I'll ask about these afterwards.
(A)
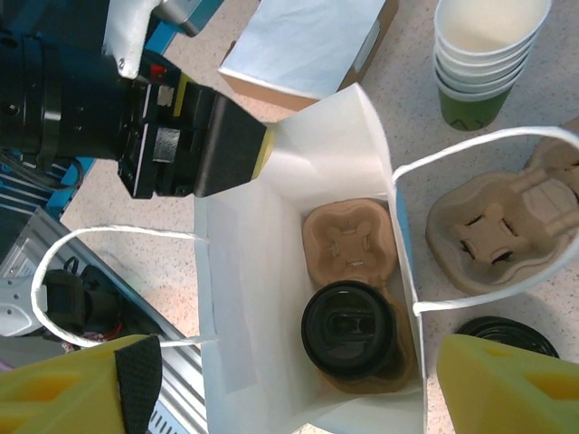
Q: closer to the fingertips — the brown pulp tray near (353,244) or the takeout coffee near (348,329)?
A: The takeout coffee
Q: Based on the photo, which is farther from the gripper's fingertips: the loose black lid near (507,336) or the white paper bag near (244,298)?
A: The loose black lid
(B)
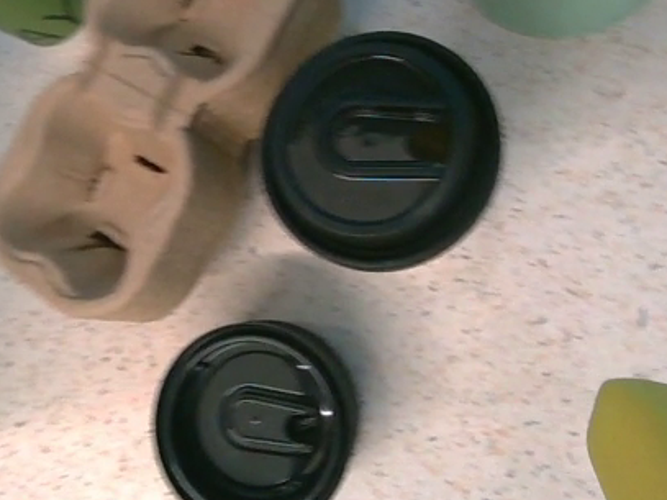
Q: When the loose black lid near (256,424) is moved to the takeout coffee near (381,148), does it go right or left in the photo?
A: Right
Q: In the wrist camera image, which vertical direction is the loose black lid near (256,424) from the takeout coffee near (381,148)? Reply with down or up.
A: Down
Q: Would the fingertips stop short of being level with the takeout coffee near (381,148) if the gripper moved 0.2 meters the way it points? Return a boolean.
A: False
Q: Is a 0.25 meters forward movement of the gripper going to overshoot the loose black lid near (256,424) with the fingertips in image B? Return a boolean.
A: True
